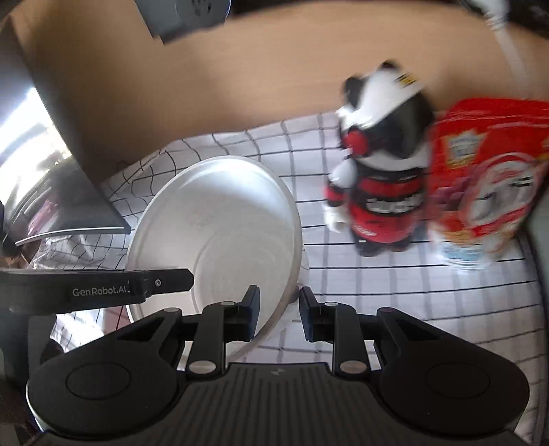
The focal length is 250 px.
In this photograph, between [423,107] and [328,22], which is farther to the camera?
[328,22]

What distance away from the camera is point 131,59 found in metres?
0.258

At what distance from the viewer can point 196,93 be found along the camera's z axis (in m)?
0.303

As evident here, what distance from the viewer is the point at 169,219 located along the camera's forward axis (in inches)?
6.24

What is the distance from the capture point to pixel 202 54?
257 mm

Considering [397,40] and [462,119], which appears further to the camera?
[397,40]

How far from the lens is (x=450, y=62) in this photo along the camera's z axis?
0.205 m

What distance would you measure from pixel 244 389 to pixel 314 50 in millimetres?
314

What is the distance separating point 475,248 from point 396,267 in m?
0.114

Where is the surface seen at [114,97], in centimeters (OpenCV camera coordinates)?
(-26.0, -21.0, 30.6)

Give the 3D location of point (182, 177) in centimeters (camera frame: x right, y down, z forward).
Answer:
(-5.8, -3.2, 14.7)

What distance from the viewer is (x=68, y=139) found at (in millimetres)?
246

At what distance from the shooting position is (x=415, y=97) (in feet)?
0.549

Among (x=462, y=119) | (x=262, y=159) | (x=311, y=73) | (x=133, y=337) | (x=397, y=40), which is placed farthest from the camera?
(x=262, y=159)

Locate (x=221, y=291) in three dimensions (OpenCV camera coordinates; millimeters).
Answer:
(-36, 40, 159)

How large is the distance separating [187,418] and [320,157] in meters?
0.368

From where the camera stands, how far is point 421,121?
0.577ft

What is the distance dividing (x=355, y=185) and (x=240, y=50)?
21.1 cm

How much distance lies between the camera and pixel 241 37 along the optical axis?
23.7 centimetres

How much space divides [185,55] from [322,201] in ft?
0.936

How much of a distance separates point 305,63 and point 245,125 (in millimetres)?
122

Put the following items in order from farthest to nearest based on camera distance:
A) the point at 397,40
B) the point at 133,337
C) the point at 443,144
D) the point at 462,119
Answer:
the point at 397,40, the point at 443,144, the point at 462,119, the point at 133,337
